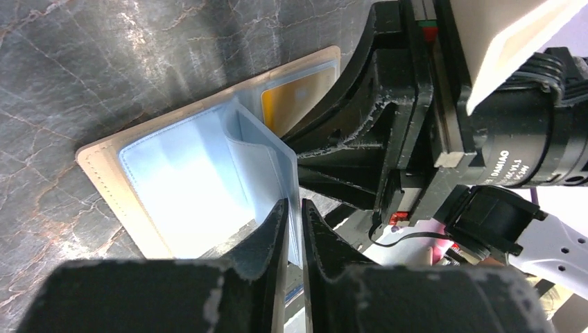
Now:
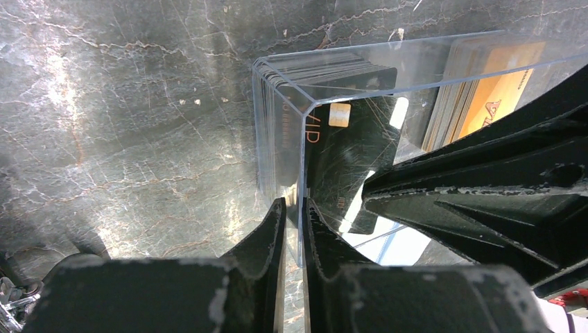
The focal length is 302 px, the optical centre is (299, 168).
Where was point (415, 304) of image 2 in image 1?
on the gripper
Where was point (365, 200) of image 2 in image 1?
moved
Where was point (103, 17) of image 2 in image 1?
out of view
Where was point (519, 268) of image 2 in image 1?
moved
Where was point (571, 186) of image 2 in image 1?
moved
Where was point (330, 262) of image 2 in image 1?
on the gripper
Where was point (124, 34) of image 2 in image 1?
out of view
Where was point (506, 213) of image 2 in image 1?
moved
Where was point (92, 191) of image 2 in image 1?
out of view
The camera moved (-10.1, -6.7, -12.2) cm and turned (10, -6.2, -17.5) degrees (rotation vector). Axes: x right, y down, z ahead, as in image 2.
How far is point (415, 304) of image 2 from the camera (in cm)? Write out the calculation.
In image 1: it moves with the camera, so can't triangulate
Estimated depth ~ 3.0 cm
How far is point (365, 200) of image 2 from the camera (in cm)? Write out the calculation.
In image 1: it moved, so can't triangulate
Estimated depth ~ 15.0 cm
